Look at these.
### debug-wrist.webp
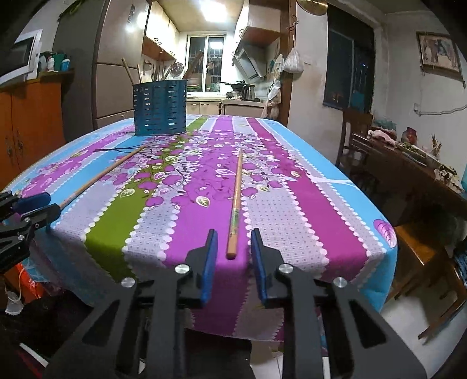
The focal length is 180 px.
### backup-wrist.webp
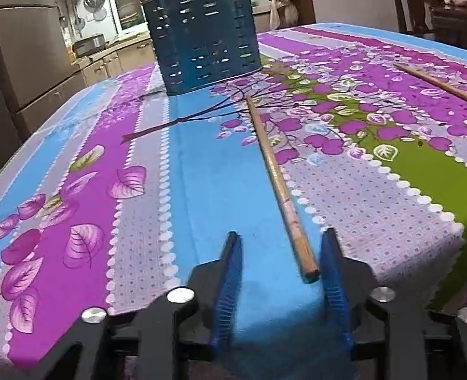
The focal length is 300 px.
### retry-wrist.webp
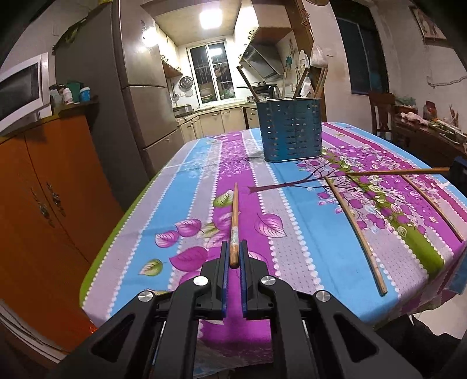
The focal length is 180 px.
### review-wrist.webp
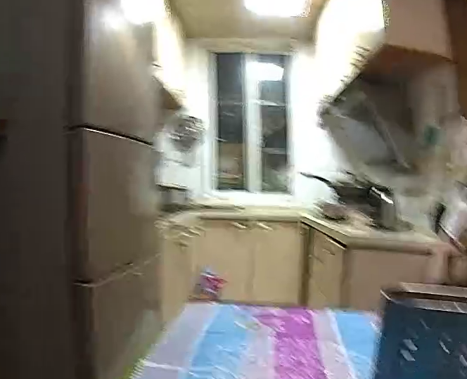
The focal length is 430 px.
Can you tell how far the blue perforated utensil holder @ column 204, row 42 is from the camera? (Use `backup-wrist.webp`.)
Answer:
It's 0.37 m away.
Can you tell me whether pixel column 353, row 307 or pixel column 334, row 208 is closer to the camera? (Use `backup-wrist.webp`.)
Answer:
Pixel column 353, row 307, by the look of it.
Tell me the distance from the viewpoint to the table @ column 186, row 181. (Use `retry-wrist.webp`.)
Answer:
Looks like 0.41 m.
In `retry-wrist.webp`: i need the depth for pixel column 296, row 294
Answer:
0.07 m or so.
